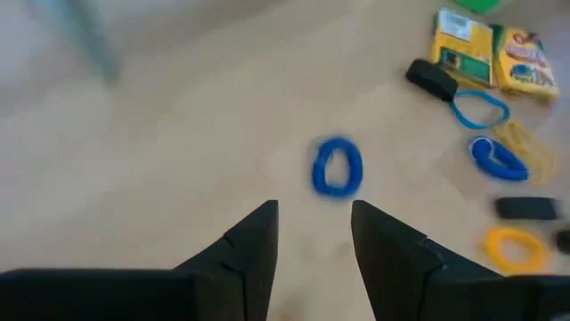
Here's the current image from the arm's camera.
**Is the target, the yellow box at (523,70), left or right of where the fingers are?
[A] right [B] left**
A

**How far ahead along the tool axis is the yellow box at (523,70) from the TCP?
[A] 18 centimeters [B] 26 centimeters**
B

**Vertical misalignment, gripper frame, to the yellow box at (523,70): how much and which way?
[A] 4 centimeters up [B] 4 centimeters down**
A

